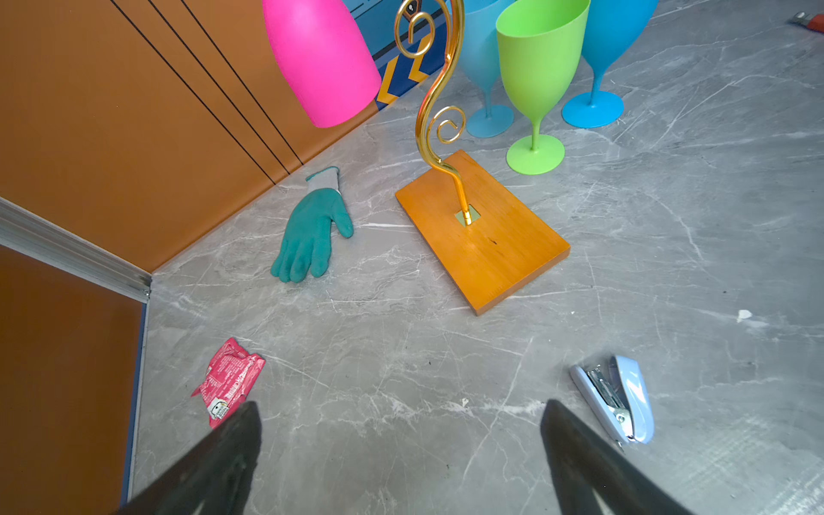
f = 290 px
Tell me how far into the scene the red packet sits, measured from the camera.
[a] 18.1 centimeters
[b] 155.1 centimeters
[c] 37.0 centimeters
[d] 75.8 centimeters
[c]
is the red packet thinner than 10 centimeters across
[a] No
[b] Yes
[b]
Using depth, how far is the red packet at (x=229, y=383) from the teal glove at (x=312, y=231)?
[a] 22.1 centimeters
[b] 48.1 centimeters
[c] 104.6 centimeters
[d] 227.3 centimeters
[a]
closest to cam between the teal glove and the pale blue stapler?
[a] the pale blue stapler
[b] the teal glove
[a]
